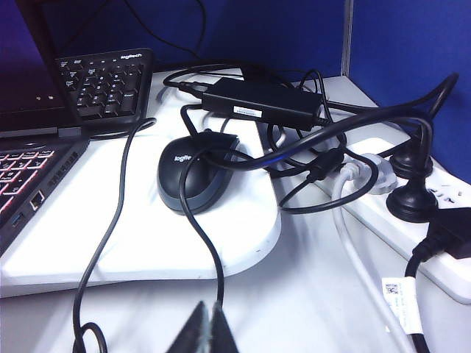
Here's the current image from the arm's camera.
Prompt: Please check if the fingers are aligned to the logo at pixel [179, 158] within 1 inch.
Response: no

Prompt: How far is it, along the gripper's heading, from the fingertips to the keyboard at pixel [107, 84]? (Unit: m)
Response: 0.374

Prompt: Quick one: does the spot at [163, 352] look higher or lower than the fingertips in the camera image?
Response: lower

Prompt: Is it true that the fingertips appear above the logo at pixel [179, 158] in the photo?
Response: no

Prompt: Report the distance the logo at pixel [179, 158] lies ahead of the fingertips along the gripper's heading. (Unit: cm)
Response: 16.4

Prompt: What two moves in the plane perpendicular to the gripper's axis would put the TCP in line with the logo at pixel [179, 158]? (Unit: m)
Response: 0.041 left; 0.042 down

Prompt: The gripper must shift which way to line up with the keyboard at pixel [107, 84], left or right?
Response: left

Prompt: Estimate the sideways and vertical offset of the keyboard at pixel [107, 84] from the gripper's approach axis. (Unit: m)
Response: 0.173 left; 0.047 down

